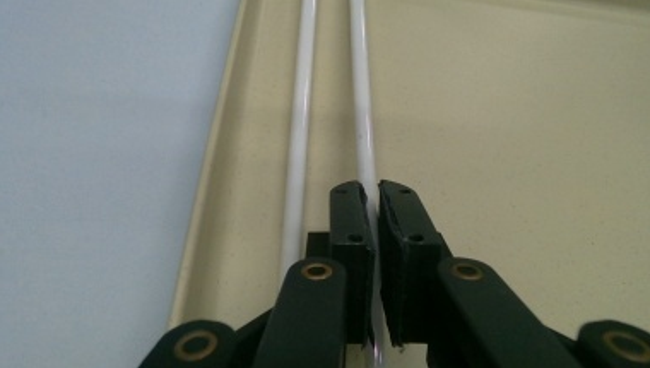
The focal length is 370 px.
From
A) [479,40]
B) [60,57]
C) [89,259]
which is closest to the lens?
[89,259]

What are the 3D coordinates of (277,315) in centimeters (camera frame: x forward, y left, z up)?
(6.0, 0.8, -2.1)

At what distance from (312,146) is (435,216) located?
52 mm

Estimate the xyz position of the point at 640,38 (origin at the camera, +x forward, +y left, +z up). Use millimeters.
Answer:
(215, -185, 85)

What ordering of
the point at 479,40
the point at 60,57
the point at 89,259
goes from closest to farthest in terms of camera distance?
the point at 89,259, the point at 60,57, the point at 479,40

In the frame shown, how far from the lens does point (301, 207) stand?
12.4cm

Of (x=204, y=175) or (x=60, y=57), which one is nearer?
(x=204, y=175)

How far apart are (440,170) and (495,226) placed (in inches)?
1.12

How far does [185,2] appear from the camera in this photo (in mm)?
179

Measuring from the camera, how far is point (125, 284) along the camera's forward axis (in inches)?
4.16

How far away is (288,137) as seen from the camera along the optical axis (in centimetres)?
14.0

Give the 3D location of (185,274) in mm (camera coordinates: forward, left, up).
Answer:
(101, 38, -25)

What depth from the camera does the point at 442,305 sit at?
6.8 centimetres

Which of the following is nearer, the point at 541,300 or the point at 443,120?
the point at 541,300

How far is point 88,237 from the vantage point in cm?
11.2

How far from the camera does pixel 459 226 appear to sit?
13.0 cm

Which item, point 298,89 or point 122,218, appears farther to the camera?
point 298,89

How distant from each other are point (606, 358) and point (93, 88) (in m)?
0.170

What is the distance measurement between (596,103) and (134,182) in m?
0.206

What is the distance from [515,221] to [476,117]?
0.050 meters

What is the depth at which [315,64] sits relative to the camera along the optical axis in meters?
0.164

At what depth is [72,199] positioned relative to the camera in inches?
4.64

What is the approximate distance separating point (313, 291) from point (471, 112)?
0.417 ft
